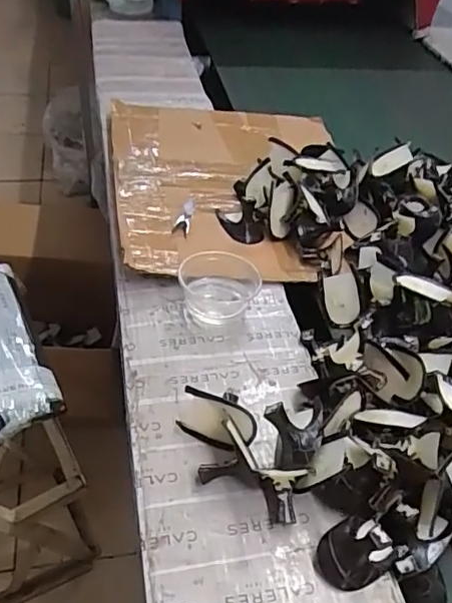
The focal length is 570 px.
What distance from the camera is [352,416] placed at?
524 mm

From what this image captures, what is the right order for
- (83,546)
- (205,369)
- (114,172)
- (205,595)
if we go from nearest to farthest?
(205,595) < (205,369) < (114,172) < (83,546)

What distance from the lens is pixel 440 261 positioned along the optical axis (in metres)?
0.730

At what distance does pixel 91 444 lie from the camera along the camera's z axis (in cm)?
138.8

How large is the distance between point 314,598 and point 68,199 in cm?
202.7

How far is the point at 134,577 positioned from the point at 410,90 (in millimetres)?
1224

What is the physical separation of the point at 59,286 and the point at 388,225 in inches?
40.35

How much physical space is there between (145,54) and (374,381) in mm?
971

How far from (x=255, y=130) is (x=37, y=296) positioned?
0.854 m

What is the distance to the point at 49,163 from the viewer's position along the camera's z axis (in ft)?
7.506

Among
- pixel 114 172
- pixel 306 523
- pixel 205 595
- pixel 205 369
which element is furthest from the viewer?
pixel 114 172

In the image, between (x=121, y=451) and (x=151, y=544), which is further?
(x=121, y=451)

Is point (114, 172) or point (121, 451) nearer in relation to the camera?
point (114, 172)

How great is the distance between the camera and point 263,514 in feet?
1.541

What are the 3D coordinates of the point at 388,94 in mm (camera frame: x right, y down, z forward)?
(354, -448, 1285)

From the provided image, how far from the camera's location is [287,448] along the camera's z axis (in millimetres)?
494

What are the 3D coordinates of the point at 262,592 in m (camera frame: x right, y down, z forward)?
(0.028, 0.223, 0.419)

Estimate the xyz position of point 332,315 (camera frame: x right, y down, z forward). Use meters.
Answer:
(0.125, 0.017, 0.670)

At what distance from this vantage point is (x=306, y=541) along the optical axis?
45.6cm

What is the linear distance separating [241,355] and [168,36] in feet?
3.118

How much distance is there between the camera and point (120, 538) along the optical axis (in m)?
1.249

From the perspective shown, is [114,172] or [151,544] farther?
[114,172]

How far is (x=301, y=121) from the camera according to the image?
104.0 centimetres
